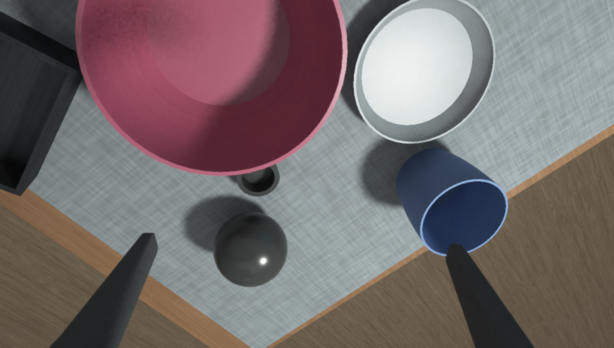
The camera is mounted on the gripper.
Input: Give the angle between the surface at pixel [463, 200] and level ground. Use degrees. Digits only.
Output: 82
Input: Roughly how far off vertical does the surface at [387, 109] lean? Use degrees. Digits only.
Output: 90
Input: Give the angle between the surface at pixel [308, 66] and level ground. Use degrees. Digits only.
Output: 61
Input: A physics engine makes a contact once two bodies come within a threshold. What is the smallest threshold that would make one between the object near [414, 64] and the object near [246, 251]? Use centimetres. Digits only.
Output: 10.0
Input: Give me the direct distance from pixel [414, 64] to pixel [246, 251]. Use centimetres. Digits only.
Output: 17.8
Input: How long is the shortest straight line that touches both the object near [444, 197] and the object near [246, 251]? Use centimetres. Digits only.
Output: 9.5
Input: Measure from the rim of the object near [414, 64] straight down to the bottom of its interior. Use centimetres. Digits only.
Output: 1.3
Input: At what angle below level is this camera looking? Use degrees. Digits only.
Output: 59
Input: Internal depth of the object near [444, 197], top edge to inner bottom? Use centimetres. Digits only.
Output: 5.3
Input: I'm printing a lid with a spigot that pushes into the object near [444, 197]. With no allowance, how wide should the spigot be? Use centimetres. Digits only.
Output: 6.4
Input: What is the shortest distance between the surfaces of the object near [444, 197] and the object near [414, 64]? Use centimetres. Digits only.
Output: 1.4
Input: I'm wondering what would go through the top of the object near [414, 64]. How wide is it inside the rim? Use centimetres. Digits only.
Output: 10.0
